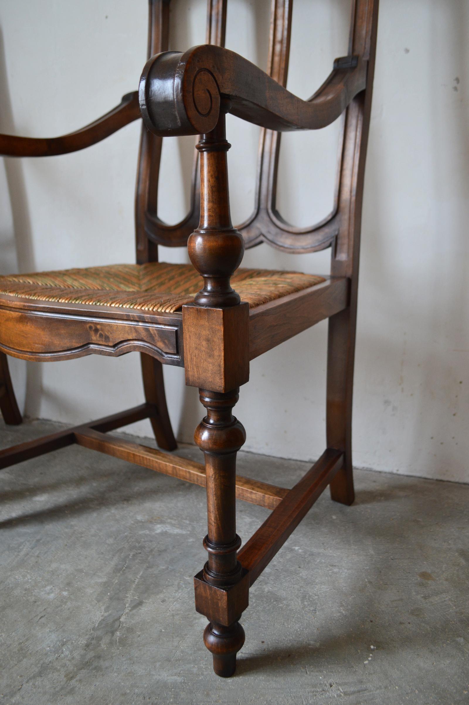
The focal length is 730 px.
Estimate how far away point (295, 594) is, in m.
1.084
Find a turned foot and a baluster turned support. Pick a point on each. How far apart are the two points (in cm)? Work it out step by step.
Turned foot: pixel (223, 646), depth: about 91.3 cm
Baluster turned support: pixel (216, 396), depth: about 83.7 cm
Gap in the image plane: about 31.9 cm
Depth gap = 91.3 - 83.7 = 7.6 cm
Distance = sqrt(gap in the image plane^2 + depth gap^2) = sqrt(31.9^2 + 7.6^2) = 32.8 cm
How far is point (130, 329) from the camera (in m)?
0.903
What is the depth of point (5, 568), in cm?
115.4
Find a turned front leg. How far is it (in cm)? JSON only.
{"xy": [222, 533], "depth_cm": 89.2}
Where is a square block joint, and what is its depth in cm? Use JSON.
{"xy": [221, 599], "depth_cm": 89.2}
